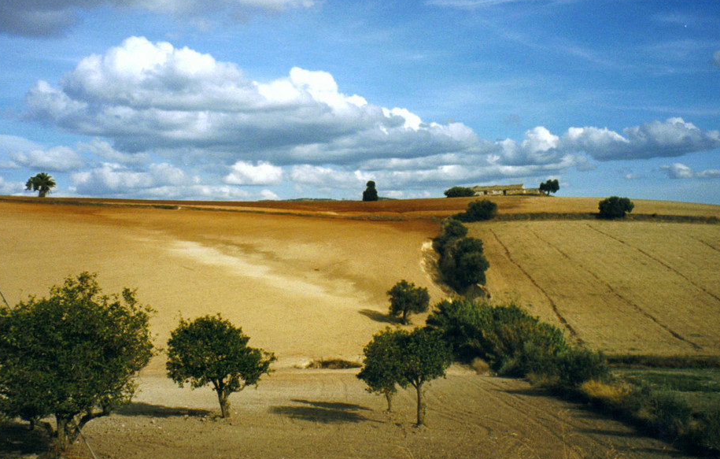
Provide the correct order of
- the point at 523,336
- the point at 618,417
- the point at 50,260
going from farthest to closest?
the point at 50,260
the point at 523,336
the point at 618,417

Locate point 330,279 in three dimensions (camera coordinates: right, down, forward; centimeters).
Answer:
(-233, 403, 3984)

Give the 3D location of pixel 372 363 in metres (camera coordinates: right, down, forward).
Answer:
(0.39, 4.20, 15.66)

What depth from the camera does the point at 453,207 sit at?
76.0 m

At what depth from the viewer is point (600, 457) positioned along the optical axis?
39.8ft

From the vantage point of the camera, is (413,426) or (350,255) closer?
(413,426)

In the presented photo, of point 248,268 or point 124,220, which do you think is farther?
point 124,220

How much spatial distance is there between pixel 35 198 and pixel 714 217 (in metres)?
94.4

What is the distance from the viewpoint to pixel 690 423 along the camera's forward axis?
13.4m

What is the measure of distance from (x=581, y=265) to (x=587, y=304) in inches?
324

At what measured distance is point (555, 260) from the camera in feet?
151

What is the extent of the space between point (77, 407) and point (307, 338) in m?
18.9

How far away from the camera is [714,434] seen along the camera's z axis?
12055 mm

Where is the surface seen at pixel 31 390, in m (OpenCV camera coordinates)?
(-5.92, 2.91, 8.98)

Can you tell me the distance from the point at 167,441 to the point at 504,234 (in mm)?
46936

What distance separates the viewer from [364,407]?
17629mm

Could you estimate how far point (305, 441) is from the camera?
13001mm

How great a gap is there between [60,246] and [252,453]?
37.0m

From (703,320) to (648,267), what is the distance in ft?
34.7

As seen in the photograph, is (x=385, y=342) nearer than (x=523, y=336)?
Yes

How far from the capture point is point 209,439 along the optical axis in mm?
12729

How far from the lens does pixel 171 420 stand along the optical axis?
47.9 ft

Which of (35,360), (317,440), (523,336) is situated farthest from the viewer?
(523,336)
